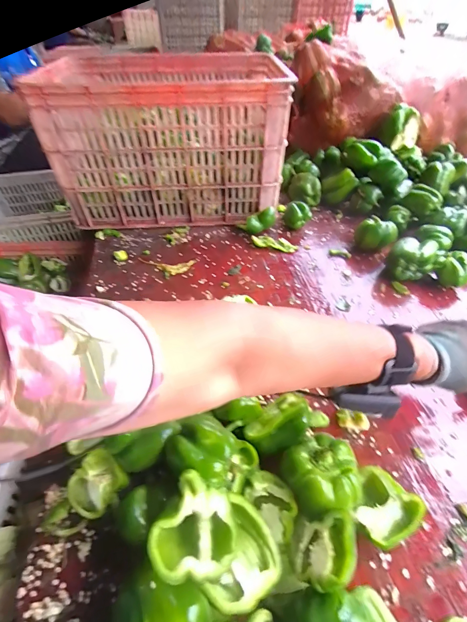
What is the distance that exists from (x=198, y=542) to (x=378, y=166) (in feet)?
2.60

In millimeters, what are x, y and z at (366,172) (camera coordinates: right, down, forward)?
(337, -352, 772)

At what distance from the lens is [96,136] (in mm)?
713

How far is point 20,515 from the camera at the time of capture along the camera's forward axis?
0.42m

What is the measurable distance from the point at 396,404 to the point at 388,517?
112mm

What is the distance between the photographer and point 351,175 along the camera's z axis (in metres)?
0.72

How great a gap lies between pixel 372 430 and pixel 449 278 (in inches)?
13.68

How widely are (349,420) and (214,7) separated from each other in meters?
2.07

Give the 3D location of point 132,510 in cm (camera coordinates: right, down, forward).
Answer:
(-9.8, 19.4, 29.5)

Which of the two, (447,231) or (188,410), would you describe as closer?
(188,410)

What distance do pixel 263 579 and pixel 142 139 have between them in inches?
29.61

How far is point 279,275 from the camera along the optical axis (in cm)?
62.2

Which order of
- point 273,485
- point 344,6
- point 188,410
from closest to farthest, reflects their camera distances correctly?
point 188,410
point 273,485
point 344,6

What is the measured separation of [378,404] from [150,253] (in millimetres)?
531

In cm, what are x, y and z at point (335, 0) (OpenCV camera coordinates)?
(57.9, -175.6, 171.7)

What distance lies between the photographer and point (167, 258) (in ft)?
2.20

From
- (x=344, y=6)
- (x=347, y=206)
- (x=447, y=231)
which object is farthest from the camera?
(x=344, y=6)

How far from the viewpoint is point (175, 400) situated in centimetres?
21.3

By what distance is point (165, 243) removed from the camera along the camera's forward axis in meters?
0.68

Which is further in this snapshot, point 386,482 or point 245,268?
point 245,268

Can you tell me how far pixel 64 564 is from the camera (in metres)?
0.31

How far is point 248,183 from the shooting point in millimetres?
655
